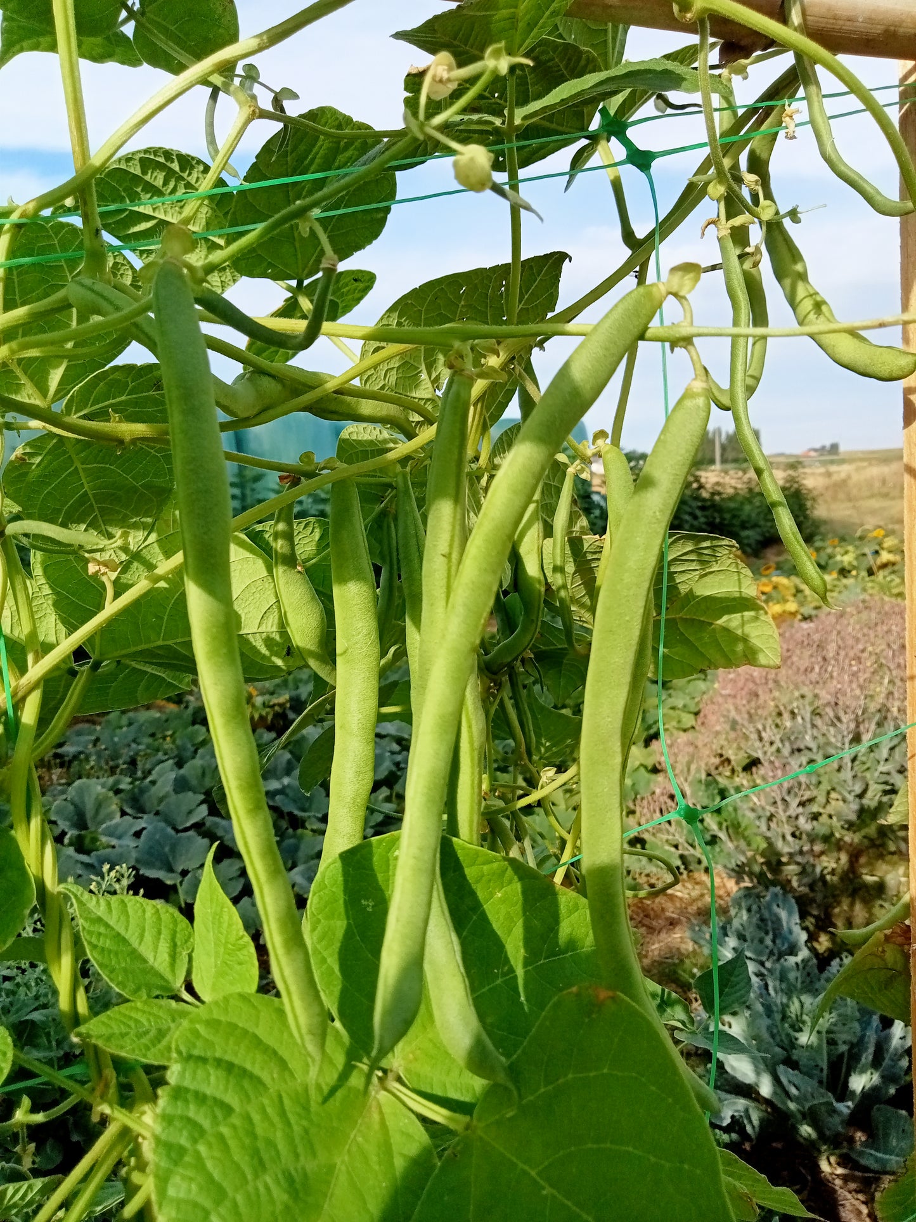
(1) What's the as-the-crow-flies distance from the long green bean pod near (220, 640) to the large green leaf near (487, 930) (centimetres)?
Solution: Around 12.4 cm.
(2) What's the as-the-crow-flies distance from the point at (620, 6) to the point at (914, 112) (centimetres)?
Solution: Around 12.0 cm.
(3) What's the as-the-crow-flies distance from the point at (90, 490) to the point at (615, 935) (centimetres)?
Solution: Around 26.9 cm.
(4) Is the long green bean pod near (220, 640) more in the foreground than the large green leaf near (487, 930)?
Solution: Yes.
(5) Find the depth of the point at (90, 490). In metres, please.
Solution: Around 0.515 m.
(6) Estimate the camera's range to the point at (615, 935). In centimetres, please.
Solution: Around 35.3 cm.
